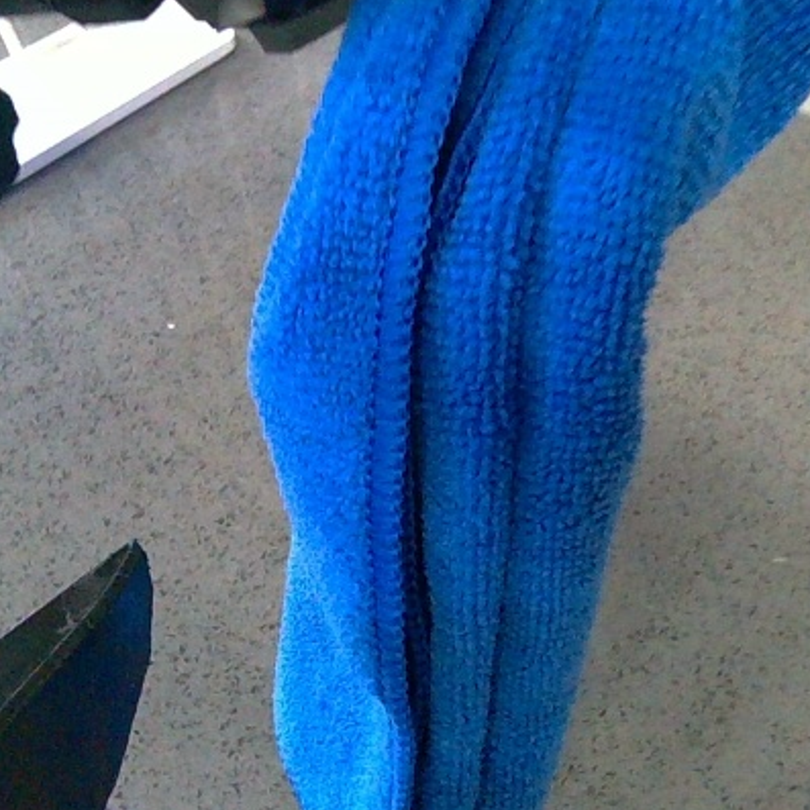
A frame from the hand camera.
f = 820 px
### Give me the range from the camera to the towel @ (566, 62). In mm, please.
84

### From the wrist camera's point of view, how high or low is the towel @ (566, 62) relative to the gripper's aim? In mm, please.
57 up

